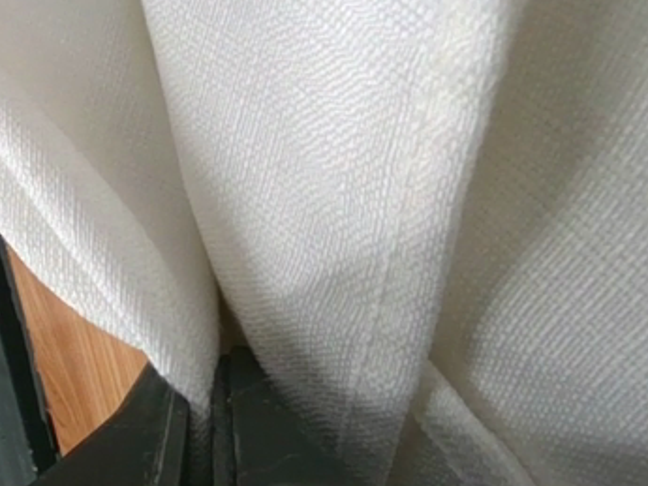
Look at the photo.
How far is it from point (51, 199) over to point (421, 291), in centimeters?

Straight line: 5.5 cm.

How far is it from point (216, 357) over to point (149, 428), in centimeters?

Straight line: 3.2 cm.

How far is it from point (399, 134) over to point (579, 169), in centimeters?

Straight line: 2.1 cm.

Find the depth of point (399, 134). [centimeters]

Roughly 10.1 cm from the viewpoint.

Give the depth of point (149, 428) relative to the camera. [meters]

Roughly 0.094 m from the viewpoint.

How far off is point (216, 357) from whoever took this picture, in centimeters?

About 12.5 cm from the camera.

